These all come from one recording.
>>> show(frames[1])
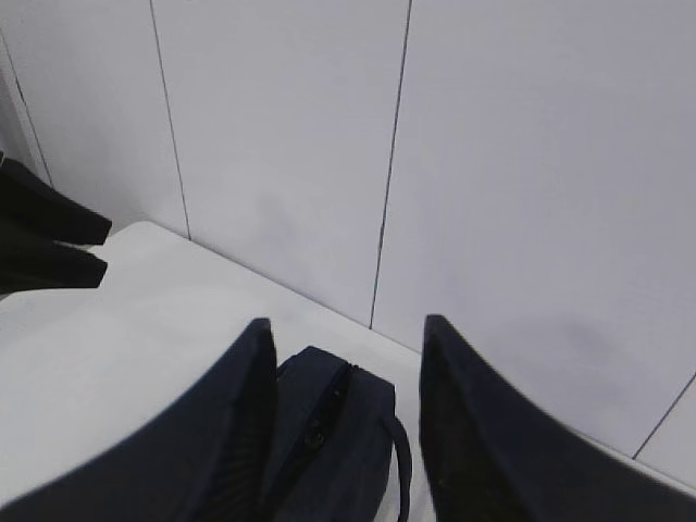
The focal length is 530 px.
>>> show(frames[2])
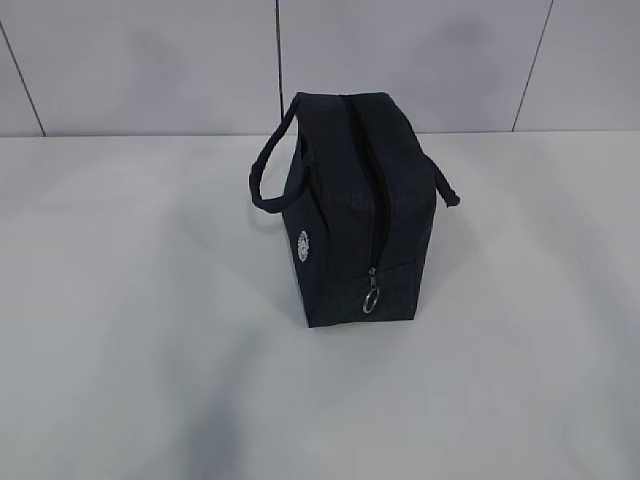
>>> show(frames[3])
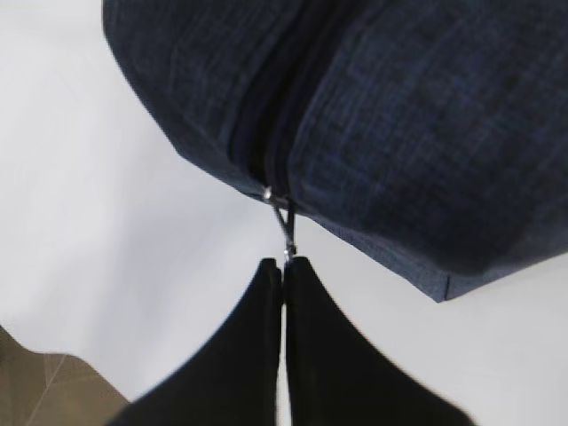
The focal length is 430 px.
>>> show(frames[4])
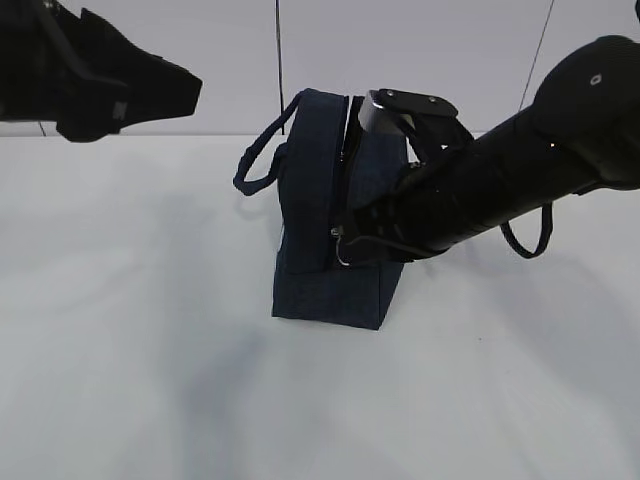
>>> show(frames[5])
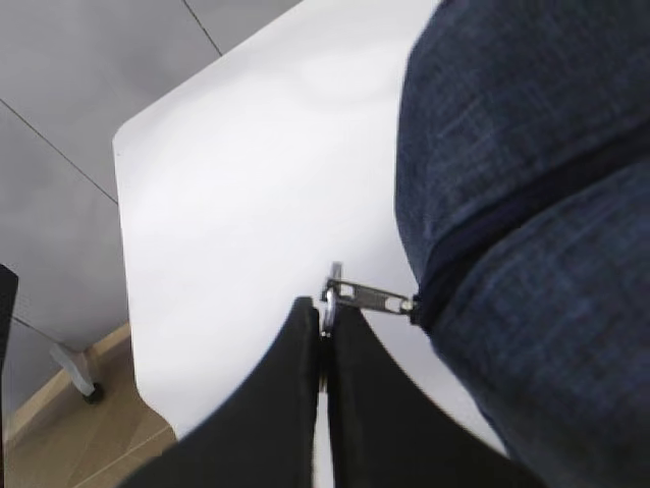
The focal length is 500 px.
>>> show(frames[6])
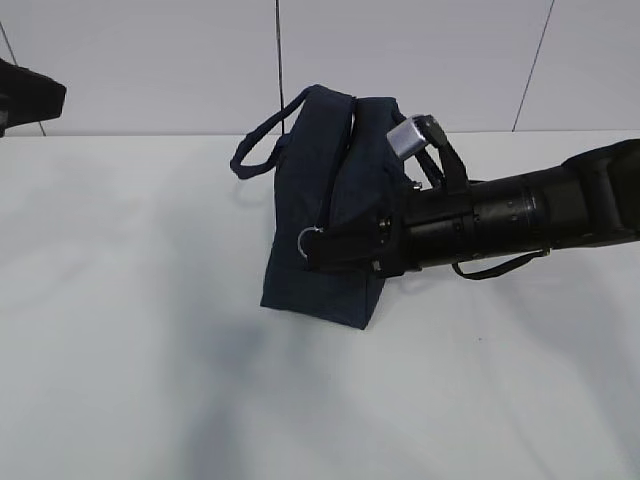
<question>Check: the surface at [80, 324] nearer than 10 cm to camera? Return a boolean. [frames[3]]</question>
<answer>False</answer>
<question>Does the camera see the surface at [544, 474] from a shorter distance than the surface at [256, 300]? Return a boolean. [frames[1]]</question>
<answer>True</answer>
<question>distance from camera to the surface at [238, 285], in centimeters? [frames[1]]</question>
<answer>91.2 cm.</answer>
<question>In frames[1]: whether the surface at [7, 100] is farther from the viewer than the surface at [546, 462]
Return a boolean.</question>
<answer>True</answer>
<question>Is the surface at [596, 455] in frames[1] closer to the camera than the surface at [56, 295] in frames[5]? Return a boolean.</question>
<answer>True</answer>
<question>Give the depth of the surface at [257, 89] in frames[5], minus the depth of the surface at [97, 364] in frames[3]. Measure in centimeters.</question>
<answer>24.1 cm.</answer>
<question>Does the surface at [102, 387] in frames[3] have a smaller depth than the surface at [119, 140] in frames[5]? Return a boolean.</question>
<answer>True</answer>
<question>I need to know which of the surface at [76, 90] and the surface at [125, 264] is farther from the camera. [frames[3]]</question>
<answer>The surface at [76, 90].</answer>
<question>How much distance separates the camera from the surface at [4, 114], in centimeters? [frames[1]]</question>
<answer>108.0 cm.</answer>
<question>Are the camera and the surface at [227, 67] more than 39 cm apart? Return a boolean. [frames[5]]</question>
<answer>True</answer>
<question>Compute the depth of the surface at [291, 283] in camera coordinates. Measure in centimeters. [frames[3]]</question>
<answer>10.1 cm.</answer>
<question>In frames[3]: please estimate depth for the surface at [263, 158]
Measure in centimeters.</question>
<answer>10.2 cm.</answer>
